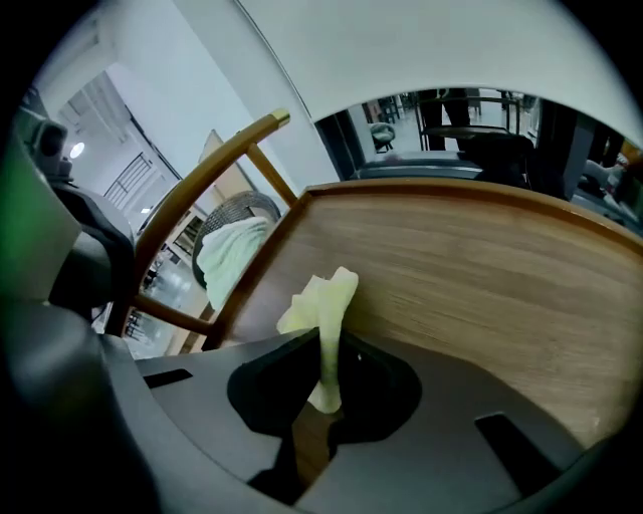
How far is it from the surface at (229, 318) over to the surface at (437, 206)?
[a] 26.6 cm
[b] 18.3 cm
[a] 26.6 cm
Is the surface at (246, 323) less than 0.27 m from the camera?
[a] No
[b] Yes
[b] Yes
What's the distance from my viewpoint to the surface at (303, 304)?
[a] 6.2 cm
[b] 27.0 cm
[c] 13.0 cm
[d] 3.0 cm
[c] 13.0 cm
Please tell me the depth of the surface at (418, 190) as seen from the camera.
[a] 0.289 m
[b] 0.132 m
[b] 0.132 m
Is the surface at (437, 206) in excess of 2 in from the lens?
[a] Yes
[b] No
[a] Yes
